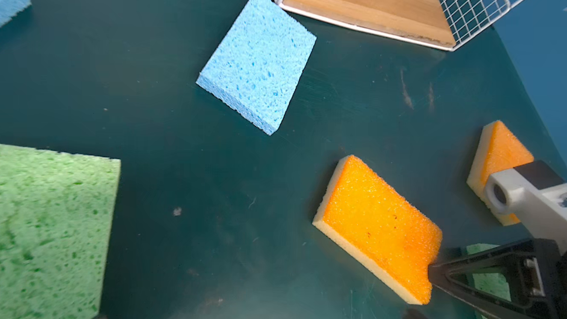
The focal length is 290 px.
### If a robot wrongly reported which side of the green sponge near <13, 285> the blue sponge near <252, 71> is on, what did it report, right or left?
Left

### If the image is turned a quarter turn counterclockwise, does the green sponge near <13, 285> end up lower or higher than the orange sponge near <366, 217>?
Lower

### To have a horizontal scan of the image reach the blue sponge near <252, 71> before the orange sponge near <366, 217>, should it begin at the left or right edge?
Left

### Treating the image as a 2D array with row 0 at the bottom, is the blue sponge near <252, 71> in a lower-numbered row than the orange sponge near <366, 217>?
No

